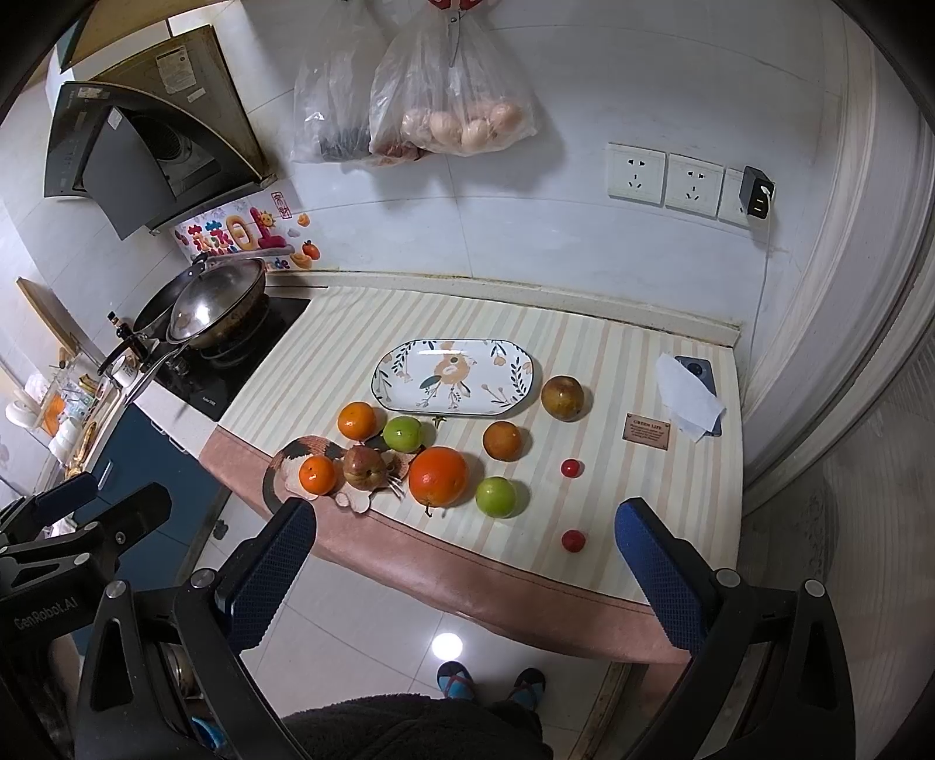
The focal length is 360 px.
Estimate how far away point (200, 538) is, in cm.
128.7
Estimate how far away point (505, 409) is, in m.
0.542
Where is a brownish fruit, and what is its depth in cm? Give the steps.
Position in the image: (563, 398)
Edges: (547, 381), (580, 414)
Span in pixels = √((580 - 547)² + (414 - 381)²) = 47 px
Physical span ≈ 6.9 cm
Depth = focal length × physical span / span in pixels = 360 × 6.9 / 47 = 52.9 cm
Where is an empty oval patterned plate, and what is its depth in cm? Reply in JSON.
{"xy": [456, 376], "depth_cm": 61.7}
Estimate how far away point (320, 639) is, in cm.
102.9
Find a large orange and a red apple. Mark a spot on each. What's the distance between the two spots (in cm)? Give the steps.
Large orange: pixel (439, 475), depth ≈ 45.2 cm
Red apple: pixel (364, 466), depth ≈ 48.7 cm
Gap in the image plane ≈ 10.8 cm
Depth gap = 48.7 - 45.2 = 3.5 cm
Straight-line distance = √(gap in the image plane² + depth gap²) = √(10.8² + 3.5²) = 11.4 cm
